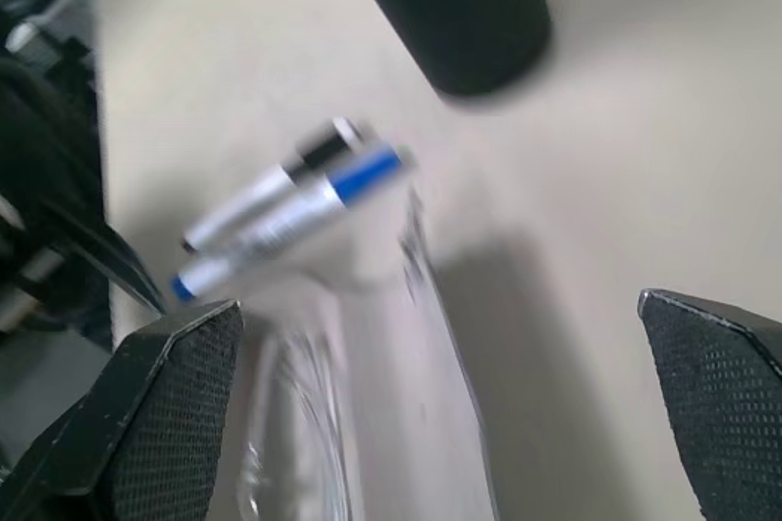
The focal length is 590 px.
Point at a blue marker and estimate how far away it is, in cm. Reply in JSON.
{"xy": [330, 194], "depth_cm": 27.6}
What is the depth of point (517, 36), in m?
0.248
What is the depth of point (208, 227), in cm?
31.6
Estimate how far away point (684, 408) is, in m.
0.088
